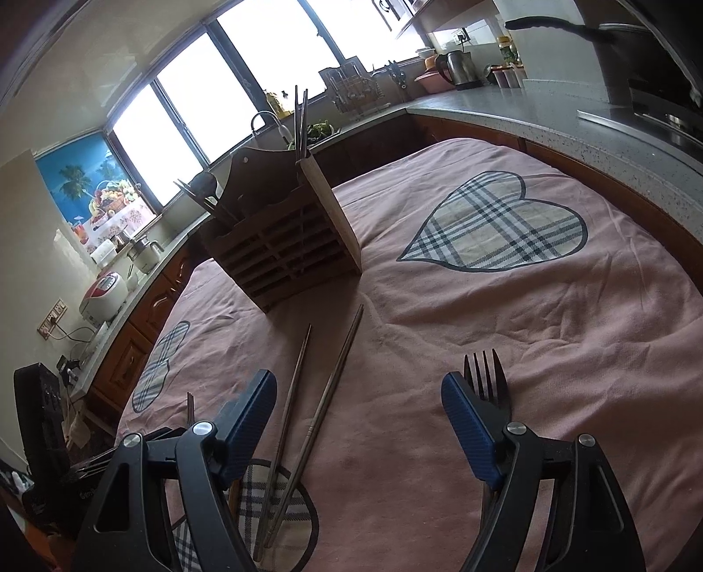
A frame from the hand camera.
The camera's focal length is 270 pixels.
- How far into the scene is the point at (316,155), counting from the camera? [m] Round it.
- 1.18 meters, roughly.
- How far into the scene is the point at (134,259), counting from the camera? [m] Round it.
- 1.13 meters, roughly.
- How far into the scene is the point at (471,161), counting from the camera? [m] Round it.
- 0.37 meters, roughly.
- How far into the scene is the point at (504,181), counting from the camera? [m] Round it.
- 0.28 meters, roughly.
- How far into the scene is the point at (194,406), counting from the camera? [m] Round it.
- 0.26 meters, roughly.
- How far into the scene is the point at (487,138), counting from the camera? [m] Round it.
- 0.47 meters, roughly.
